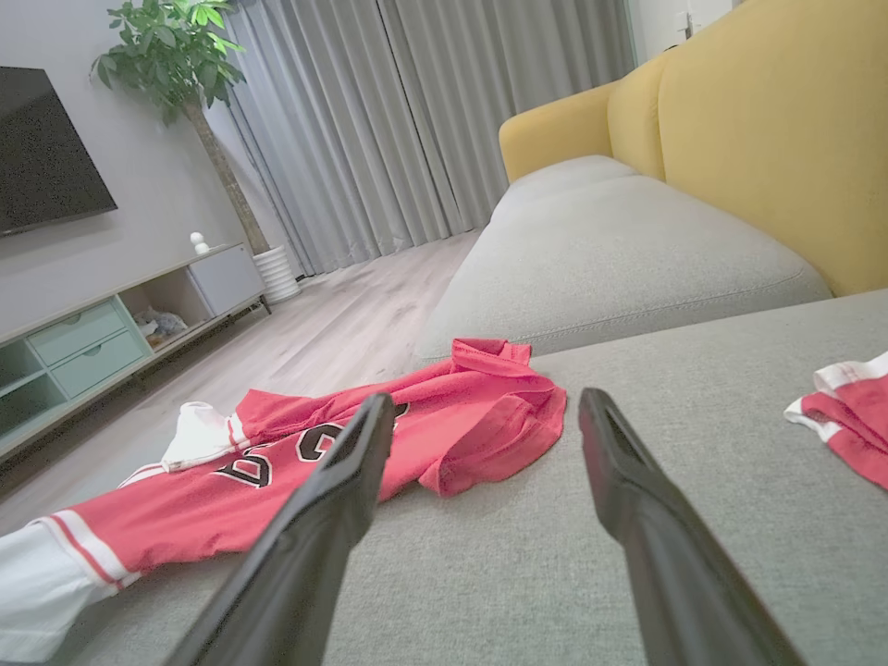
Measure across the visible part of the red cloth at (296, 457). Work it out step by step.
Physical size ≈ 35.7 cm
Opposite edges: (48, 527), (556, 386)
Size in pixels = √((556 − 48)² + (527 − 386)²) = 527 px
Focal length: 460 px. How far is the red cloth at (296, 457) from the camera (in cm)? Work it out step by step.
Distance from the camera = focal length × physical size / size in pixels = 460 × 35.7 / 527 = 31.2 cm
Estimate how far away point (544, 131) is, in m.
2.551
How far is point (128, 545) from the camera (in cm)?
28.7
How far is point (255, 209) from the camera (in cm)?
350.1
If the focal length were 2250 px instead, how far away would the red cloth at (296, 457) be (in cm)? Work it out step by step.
Distance from the camera = focal length × physical size / size in pixels = 2250 × 35.7 / 527 = 152.4 cm
